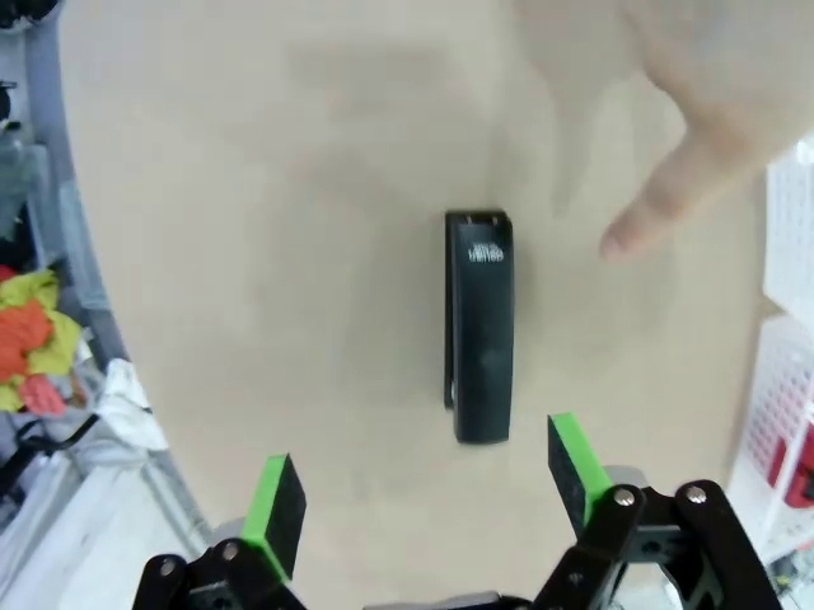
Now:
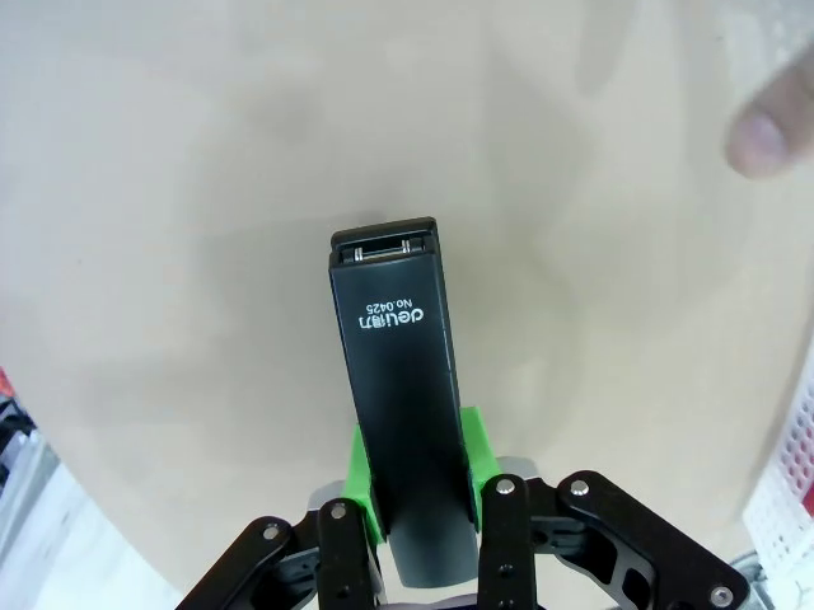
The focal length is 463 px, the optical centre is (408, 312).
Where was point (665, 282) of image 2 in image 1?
[631, 298]
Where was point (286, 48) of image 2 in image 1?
[391, 142]
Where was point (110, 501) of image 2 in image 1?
[199, 471]
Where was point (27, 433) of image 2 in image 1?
[49, 455]
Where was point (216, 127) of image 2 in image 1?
[343, 188]
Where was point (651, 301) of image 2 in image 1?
[622, 312]
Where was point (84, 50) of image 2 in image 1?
[247, 122]
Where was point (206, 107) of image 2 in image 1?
[337, 174]
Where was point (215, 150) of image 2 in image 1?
[341, 202]
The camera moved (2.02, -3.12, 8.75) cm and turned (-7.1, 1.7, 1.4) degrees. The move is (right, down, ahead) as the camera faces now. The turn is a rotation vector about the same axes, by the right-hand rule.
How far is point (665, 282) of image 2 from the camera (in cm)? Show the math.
In image 1: (631, 298)
Lens distortion: too large to triangulate
Estimated depth ≈ 17.1 cm
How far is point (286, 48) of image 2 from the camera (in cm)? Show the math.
In image 1: (391, 142)
Lens distortion: too large to triangulate
Estimated depth ≈ 12.4 cm
